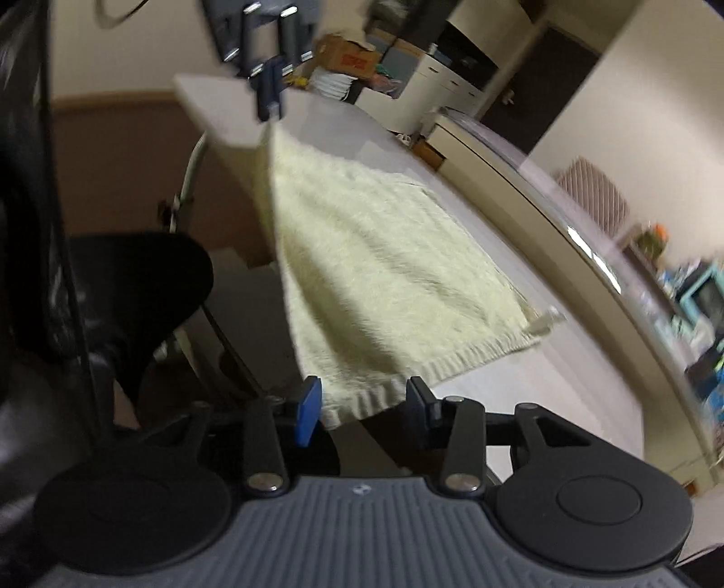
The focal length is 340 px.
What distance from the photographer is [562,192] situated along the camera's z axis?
2.705 feet

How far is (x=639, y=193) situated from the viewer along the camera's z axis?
1240mm

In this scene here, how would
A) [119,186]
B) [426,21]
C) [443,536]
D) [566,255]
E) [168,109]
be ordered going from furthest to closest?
[426,21], [168,109], [119,186], [566,255], [443,536]

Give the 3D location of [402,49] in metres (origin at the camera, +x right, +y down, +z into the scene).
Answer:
(0.304, -2.068, 2.108)

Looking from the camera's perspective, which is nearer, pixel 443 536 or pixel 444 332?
pixel 443 536

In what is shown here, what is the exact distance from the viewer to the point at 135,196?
1.024m

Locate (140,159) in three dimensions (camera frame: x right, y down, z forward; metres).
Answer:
(-0.992, -0.660, 1.150)

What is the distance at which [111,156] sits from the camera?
1074mm

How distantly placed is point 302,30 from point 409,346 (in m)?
0.289

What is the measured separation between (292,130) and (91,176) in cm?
121.7

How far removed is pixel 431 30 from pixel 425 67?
1.116ft

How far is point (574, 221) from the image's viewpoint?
0.520 meters

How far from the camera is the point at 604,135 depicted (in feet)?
4.249

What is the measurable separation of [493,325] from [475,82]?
11.560 ft

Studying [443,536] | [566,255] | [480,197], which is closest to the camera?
[443,536]

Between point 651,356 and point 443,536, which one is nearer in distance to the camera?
point 443,536

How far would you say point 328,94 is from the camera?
199.5cm

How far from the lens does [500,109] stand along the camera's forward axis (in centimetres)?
286.6

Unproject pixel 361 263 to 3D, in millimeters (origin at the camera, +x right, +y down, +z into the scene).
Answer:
(-2, -35, 259)

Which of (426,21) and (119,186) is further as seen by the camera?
(426,21)

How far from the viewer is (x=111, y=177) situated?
1010 millimetres

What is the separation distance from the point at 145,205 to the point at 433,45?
248.5 cm

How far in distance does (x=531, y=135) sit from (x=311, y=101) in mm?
3121
